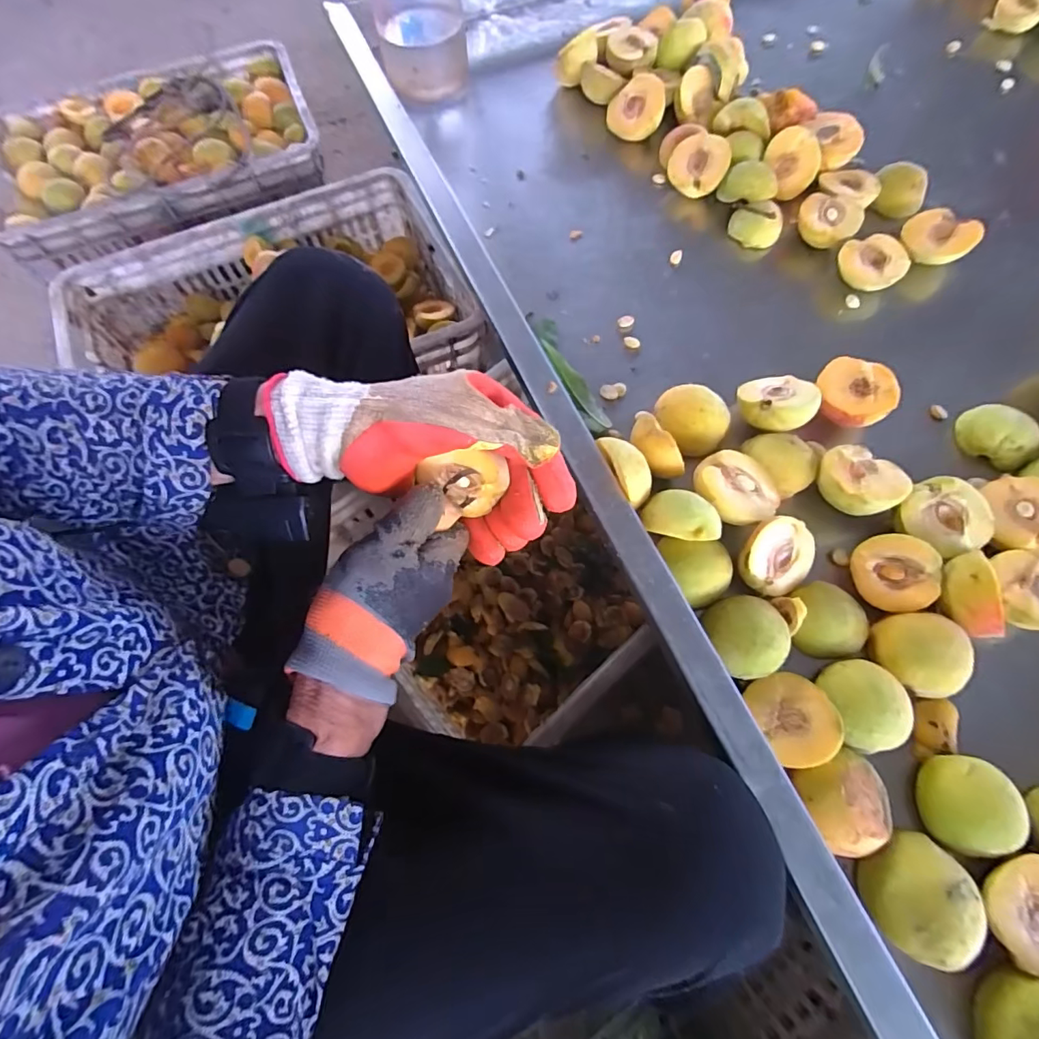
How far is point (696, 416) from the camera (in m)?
0.412
